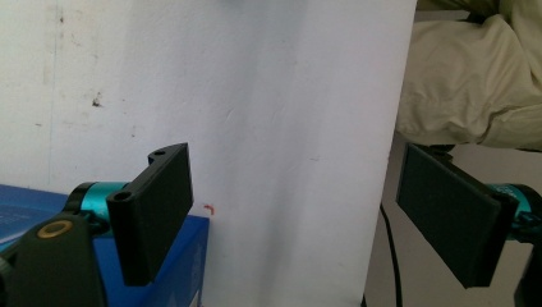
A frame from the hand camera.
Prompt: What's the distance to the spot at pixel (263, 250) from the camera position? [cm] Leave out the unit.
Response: 24.0

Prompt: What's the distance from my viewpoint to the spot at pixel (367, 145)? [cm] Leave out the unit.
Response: 22.7

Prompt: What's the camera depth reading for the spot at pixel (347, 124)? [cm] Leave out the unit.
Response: 22.7

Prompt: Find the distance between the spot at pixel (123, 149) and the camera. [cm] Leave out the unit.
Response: 24.2

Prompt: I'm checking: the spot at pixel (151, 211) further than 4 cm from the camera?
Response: Yes

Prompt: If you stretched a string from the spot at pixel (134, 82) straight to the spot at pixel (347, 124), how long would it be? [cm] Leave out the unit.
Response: 18.3

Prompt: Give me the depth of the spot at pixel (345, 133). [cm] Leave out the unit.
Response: 22.8

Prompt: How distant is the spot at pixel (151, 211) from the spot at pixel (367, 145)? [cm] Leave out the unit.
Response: 19.0

